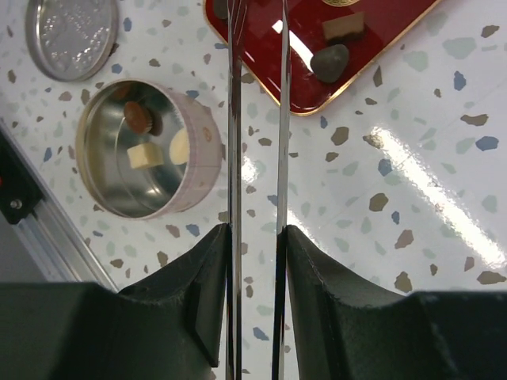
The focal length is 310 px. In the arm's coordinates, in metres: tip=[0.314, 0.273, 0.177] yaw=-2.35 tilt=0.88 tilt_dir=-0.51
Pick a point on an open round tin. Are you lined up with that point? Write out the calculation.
Open round tin: at (203, 178)
Spot straight below the gripper: (310, 207)
Error right in the image ≈ -0.100 m
Error up in the image ≈ 0.029 m
Image right, in the arm's axes = (cos(yaw), sin(yaw)) = (cos(-2.35), sin(-2.35)) = (-0.703, -0.711)
Image up, in the arm's axes = (-sin(yaw), cos(yaw)) = (0.711, -0.703)
Move = error right * image right + error up * image up = -0.100 * (-0.703, -0.711) + 0.029 * (0.711, -0.703) = (0.091, 0.051) m
Target = tip + move = (0.314, 0.273) + (0.091, 0.051) = (0.405, 0.324) m
Length of the move = sqrt(0.091^2 + 0.051^2) = 0.104 m
Lined up (within 0.02 m)? 0.104 >= 0.02, so no
